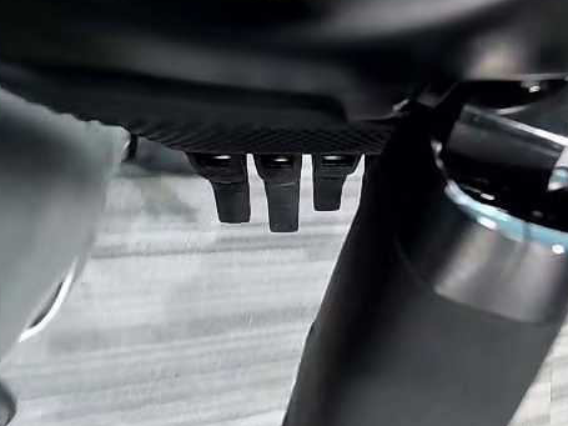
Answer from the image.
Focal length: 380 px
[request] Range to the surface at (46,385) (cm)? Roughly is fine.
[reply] 60 cm
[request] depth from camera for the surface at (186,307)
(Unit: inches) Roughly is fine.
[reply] 24 in
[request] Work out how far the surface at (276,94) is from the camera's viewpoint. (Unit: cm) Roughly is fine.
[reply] 6 cm
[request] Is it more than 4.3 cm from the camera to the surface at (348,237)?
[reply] Yes
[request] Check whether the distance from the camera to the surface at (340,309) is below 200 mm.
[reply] Yes
